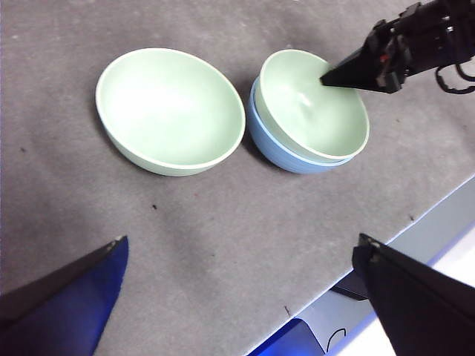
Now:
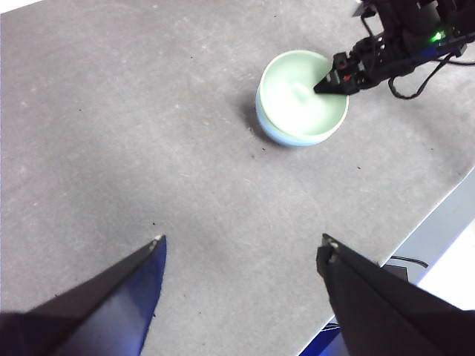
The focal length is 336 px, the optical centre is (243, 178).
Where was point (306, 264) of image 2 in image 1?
[338, 198]
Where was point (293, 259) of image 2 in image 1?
[324, 190]
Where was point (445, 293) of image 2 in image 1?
[473, 265]
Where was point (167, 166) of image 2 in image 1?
[192, 51]
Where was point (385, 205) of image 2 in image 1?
[420, 164]
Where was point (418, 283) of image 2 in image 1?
[447, 250]
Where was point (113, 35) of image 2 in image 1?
out of view
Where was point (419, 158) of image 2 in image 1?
[454, 130]
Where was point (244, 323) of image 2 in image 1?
[262, 243]
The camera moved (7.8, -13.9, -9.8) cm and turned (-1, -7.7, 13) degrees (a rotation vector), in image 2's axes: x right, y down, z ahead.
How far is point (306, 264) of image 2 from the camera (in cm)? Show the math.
Match in image 1: (338, 198)
Lens distortion: small
Without the rotation = (338, 198) rotated by (1, 7.7, -13) degrees = (390, 165)
Disparity in y = 165 - 264 = -99 px
Pixels from centre = 165 - 178 = -13 px
Depth = (focal length * move down - pixels from centre * move ahead) / disparity = (336 * (-13.9) - (-13) * (-9.8)) / (-99) = (-4670.4 - 127.4) / (-99) = -4797.8 / (-99) = 48.5 cm
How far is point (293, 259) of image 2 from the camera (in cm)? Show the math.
Match in image 1: (324, 190)
Lens distortion: small
Without the rotation = (324, 190) rotated by (1, 7.7, -13) degrees = (373, 160)
Disparity in y = 160 - 259 = -99 px
Pixels from centre = 160 - 178 = -18 px
Depth = (focal length * move down - pixels from centre * move ahead) / disparity = (336 * (-13.9) - (-18) * (-9.8)) / (-99) = (-4670.4 - 176.4) / (-99) = -4846.8 / (-99) = 49.0 cm
